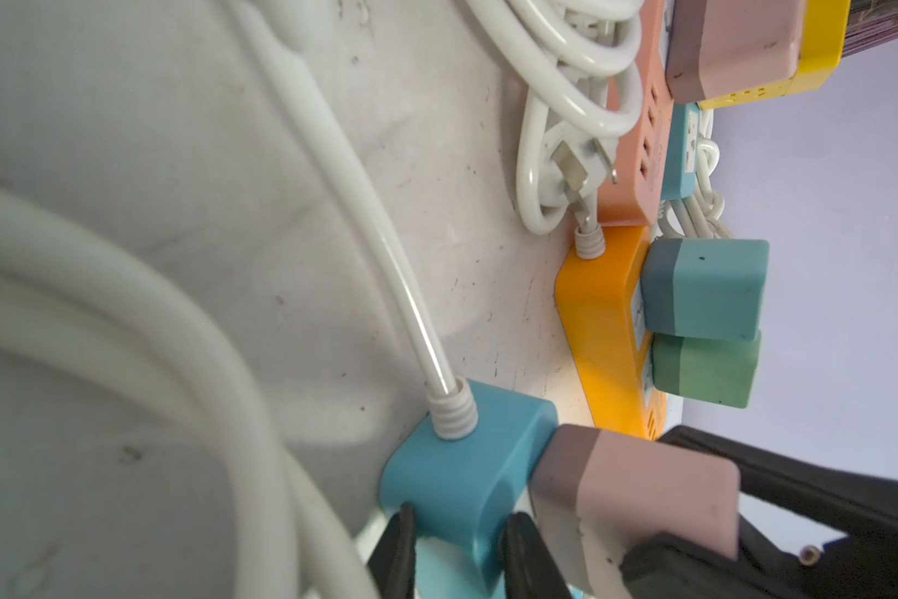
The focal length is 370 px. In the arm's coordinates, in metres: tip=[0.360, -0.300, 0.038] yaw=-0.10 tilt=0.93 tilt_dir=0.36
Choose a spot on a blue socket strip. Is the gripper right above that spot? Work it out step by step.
Blue socket strip: at (469, 472)
Where the gripper would land: (465, 533)
Offset right in the picture ≈ -0.001 m
Offset up in the picture ≈ 0.017 m
Picture right, in the arm's axes = (cos(yaw), sin(yaw)) = (cos(-0.10), sin(-0.10)) = (0.995, -0.100)
Picture up, in the arm's axes = (-sin(yaw), cos(yaw)) = (0.100, 0.995)
Move = offset right × picture right + offset up × picture up = -0.001 × (0.995, -0.100) + 0.017 × (0.100, 0.995) = (0.001, 0.017) m
New position = tip + move = (0.360, -0.300) + (0.001, 0.017) = (0.361, -0.283) m
Length of the move = √(0.001² + 0.017²) = 0.017 m
Lined up (within 0.02 m)? 0.017 < 0.02, so yes
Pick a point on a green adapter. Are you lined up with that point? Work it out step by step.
Green adapter: at (706, 369)
Where the gripper would land: (465, 533)
Offset right in the picture ≈ 0.159 m
Offset up in the picture ≈ 0.017 m
Picture right, in the arm's axes = (cos(yaw), sin(yaw)) = (cos(-0.10), sin(-0.10)) = (0.995, -0.100)
Picture up, in the arm's axes = (-sin(yaw), cos(yaw)) = (0.100, 0.995)
Move = offset right × picture right + offset up × picture up = 0.159 × (0.995, -0.100) + 0.017 × (0.100, 0.995) = (0.160, 0.001) m
New position = tip + move = (0.360, -0.300) + (0.160, 0.001) = (0.520, -0.299) m
Length of the move = √(0.160² + 0.001²) = 0.160 m
Lined up (within 0.02 m)? 0.160 ≥ 0.02, so no
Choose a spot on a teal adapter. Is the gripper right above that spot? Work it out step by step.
Teal adapter: at (704, 288)
Where the gripper would land: (465, 533)
Offset right in the picture ≈ 0.122 m
Offset up in the picture ≈ 0.057 m
Picture right, in the arm's axes = (cos(yaw), sin(yaw)) = (cos(-0.10), sin(-0.10)) = (0.995, -0.100)
Picture up, in the arm's axes = (-sin(yaw), cos(yaw)) = (0.100, 0.995)
Move = offset right × picture right + offset up × picture up = 0.122 × (0.995, -0.100) + 0.057 × (0.100, 0.995) = (0.127, 0.045) m
New position = tip + move = (0.360, -0.300) + (0.127, 0.045) = (0.487, -0.255) m
Length of the move = √(0.127² + 0.045²) = 0.135 m
Lined up (within 0.02 m)? 0.135 ≥ 0.02, so no
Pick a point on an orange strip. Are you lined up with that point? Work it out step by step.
Orange strip: at (601, 319)
Where the gripper would land: (465, 533)
Offset right in the picture ≈ 0.105 m
Offset up in the picture ≈ 0.044 m
Picture right, in the arm's axes = (cos(yaw), sin(yaw)) = (cos(-0.10), sin(-0.10)) = (0.995, -0.100)
Picture up, in the arm's axes = (-sin(yaw), cos(yaw)) = (0.100, 0.995)
Move = offset right × picture right + offset up × picture up = 0.105 × (0.995, -0.100) + 0.044 × (0.100, 0.995) = (0.109, 0.033) m
New position = tip + move = (0.360, -0.300) + (0.109, 0.033) = (0.469, -0.267) m
Length of the move = √(0.109² + 0.033²) = 0.114 m
Lined up (within 0.02 m)? 0.114 ≥ 0.02, so no
